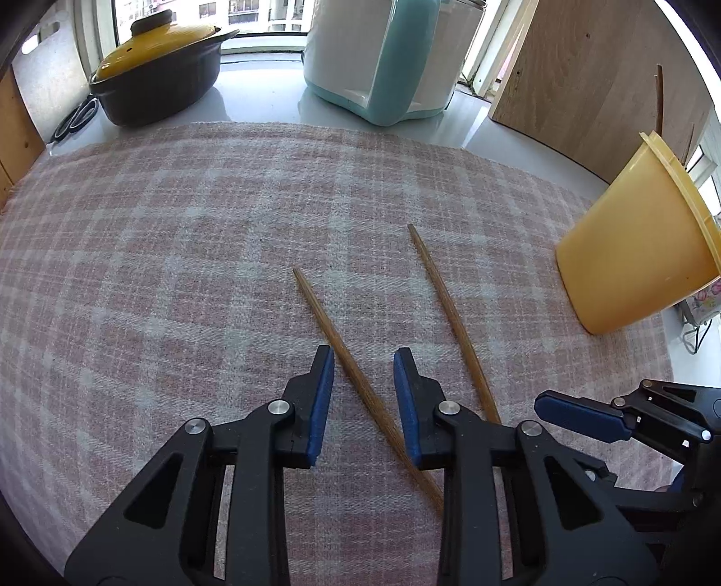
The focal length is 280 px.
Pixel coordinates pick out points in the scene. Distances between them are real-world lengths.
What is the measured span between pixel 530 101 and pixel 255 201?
14.67 inches

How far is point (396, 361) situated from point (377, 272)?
59mm

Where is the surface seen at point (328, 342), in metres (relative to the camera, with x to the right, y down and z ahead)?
(-0.016, 0.028, 0.134)

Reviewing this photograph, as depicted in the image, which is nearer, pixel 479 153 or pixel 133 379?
pixel 133 379

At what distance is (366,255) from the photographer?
0.525ft

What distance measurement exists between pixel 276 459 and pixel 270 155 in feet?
0.641

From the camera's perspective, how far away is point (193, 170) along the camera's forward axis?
167 mm

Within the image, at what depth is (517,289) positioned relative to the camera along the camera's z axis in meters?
0.172

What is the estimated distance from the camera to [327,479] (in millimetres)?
104

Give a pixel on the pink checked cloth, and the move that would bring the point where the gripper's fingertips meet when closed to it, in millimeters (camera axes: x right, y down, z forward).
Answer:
(180, 252), offset (-107, -54, 8)

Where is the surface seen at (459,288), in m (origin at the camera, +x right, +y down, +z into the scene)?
(0.060, 0.002, 0.162)

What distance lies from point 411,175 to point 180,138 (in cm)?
20.3

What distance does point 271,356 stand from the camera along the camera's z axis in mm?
125

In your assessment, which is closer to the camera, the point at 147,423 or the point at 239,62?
the point at 147,423

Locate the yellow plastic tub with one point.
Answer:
(640, 252)

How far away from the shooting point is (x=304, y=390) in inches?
3.43

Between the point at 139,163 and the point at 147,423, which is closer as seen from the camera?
the point at 147,423

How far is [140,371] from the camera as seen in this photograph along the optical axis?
105mm

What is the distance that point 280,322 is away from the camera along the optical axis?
0.134 metres
